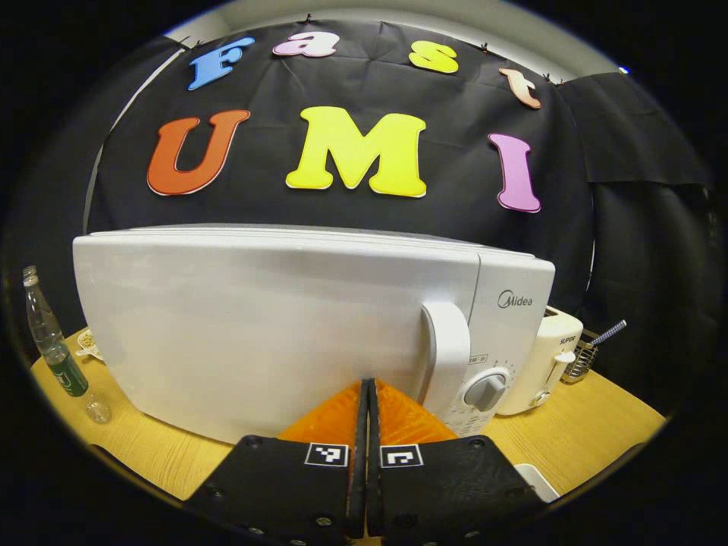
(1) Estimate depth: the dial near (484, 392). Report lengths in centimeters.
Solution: The camera is 13.7 cm from the dial near (484, 392).
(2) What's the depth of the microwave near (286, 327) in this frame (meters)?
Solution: Estimated at 0.118 m.
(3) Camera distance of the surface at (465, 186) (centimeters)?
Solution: About 55.6 cm.
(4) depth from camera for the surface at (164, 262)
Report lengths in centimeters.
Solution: Roughly 10.3 cm.
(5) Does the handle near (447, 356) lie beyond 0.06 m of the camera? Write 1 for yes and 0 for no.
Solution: 1
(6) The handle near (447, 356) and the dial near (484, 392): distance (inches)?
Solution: Roughly 2.9 in.
